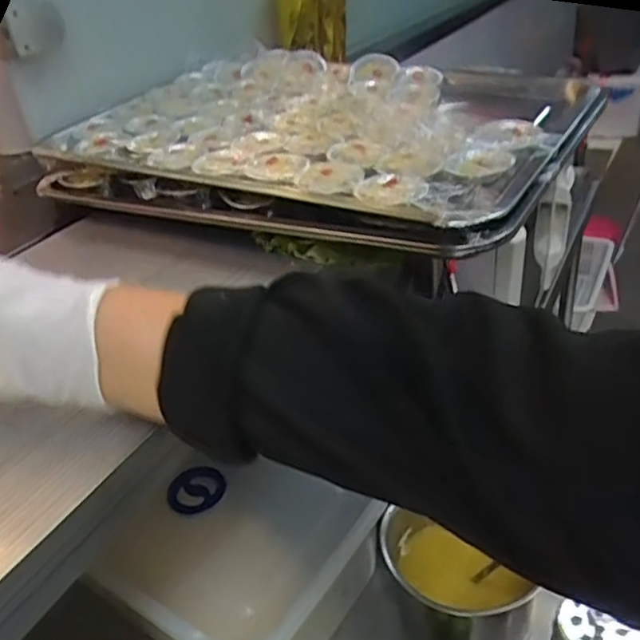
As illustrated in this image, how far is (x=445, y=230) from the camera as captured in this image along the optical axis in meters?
0.423

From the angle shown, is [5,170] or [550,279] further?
[550,279]

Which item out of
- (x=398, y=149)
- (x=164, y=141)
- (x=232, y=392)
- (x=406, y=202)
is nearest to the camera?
(x=232, y=392)

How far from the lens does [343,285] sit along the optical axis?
0.309 meters

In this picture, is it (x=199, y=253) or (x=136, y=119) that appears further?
(x=136, y=119)

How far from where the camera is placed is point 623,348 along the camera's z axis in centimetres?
23.1

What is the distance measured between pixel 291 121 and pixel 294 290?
0.366 m

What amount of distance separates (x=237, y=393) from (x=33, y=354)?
0.112 meters

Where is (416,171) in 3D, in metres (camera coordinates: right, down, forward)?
(0.074, -0.114, 0.493)

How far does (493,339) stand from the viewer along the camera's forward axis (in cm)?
27.5

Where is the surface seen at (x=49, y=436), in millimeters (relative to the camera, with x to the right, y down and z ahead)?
(-156, 67, 368)

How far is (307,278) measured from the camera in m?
0.316

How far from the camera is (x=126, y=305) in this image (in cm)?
32.5

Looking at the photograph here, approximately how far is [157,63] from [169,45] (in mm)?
42

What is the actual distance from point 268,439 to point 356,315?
7.3 centimetres

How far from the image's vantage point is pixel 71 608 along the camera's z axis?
0.588 meters

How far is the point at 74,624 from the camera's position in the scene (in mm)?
577

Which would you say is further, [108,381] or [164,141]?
[164,141]

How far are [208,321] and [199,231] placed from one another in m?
0.266

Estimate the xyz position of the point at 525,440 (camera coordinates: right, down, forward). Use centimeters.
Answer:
(7.8, 4.6, 24.2)

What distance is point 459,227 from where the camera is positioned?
0.418 m

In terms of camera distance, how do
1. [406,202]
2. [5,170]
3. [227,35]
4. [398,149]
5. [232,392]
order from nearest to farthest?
[232,392] → [406,202] → [398,149] → [227,35] → [5,170]
